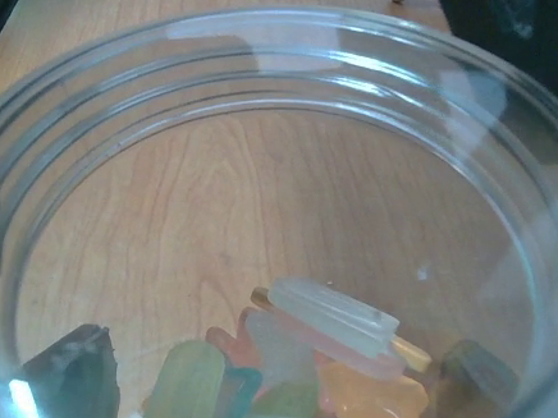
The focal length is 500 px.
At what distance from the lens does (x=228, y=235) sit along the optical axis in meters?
0.195

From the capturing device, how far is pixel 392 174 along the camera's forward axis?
21.5 cm

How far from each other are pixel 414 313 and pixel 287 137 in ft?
0.325

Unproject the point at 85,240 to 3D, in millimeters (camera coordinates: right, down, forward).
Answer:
(-75, 12, 194)

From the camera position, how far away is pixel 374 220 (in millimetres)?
199

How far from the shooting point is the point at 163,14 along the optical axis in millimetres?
299

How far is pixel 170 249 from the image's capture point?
19.1 cm

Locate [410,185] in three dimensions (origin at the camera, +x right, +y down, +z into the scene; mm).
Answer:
(55, -10, 211)

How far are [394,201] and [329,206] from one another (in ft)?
0.089

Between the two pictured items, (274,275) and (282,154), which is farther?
(282,154)

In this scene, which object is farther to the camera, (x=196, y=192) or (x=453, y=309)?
(x=196, y=192)

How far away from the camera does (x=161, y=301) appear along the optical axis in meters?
0.177

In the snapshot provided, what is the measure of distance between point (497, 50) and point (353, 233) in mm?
135

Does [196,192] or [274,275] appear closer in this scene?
[274,275]

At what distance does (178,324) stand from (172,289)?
14mm

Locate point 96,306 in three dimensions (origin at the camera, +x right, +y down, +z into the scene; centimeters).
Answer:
(-6.4, 3.4, 17.5)

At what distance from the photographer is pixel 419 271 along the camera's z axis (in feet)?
0.603

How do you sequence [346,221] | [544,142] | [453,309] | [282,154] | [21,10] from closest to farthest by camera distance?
[544,142] < [453,309] < [346,221] < [282,154] < [21,10]

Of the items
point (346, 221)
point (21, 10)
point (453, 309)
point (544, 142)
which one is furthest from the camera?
point (21, 10)

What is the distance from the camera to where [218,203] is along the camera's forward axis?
0.674 feet

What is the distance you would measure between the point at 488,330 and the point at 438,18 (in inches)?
7.97

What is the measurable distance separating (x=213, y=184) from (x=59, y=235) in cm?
6.4

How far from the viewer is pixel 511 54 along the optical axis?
61 mm
